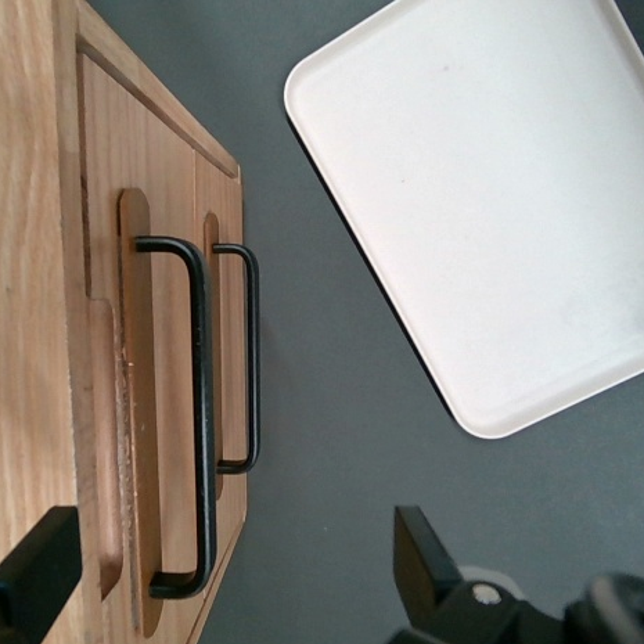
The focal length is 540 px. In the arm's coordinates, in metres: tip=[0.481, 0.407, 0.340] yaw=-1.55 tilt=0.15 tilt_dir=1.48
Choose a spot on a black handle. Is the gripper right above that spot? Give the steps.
Black handle: pixel (166, 585)
Spot straight below the gripper: (312, 346)
Offset right in the picture ≈ -0.051 m
Offset up in the picture ≈ -0.075 m
Picture right, in the arm's axes = (cos(yaw), sin(yaw)) = (cos(-1.55), sin(-1.55)) = (0.021, -1.000)
Picture up, in the arm's axes = (-sin(yaw), cos(yaw)) = (1.000, 0.021)
Move = offset right · picture right + offset up · picture up = -0.051 · (0.021, -1.000) + (-0.075) · (1.000, 0.021) = (-0.076, 0.049) m
Target = tip + move = (0.481, 0.407) + (-0.076, 0.049) = (0.405, 0.456) m
Distance to move = √((-0.076)² + 0.049²) = 0.090 m
Lined up (within 0.02 m)? 0.090 ≥ 0.02, so no
